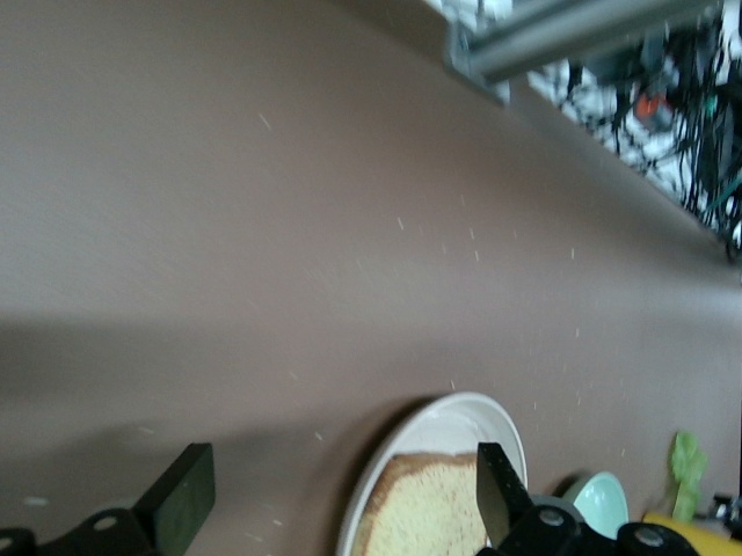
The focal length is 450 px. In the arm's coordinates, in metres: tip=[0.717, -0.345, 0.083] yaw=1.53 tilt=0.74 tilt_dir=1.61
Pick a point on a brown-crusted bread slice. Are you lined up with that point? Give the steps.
Brown-crusted bread slice: pixel (421, 512)
Going straight down, the gripper lands at: (234, 399)
Offset right in the image ≈ 0.123 m
Offset up in the image ≈ -0.102 m
Image right, in the arm's axes = (cos(yaw), sin(yaw)) = (cos(1.53), sin(1.53)) = (0.041, 0.999)
Image up, in the arm's axes = (-sin(yaw), cos(yaw)) = (-0.999, 0.041)
Move = offset right × image right + offset up × image up = 0.123 × (0.041, 0.999) + (-0.102) × (-0.999, 0.041) = (0.107, 0.119) m
New position = tip + move = (0.717, -0.345) + (0.107, 0.119) = (0.824, -0.226) m
Length of the move = √(0.107² + 0.119²) = 0.160 m
Lined up (within 0.02 m)? 0.160 ≥ 0.02, so no
